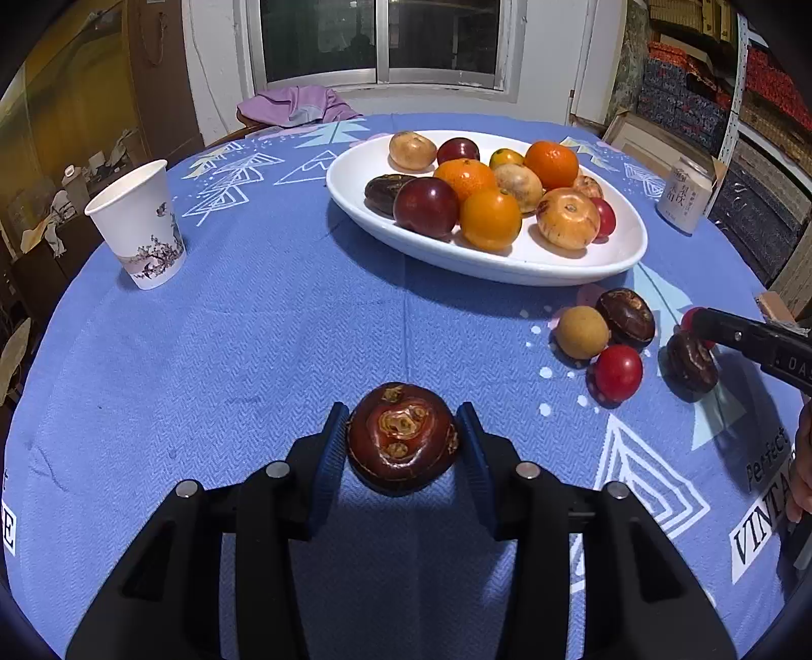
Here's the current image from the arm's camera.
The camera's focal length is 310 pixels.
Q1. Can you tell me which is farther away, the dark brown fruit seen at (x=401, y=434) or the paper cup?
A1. paper cup

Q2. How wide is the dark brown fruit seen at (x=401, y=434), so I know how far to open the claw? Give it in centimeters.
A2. 4.1

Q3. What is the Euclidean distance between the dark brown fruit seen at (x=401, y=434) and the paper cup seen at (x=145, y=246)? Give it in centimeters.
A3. 21.1

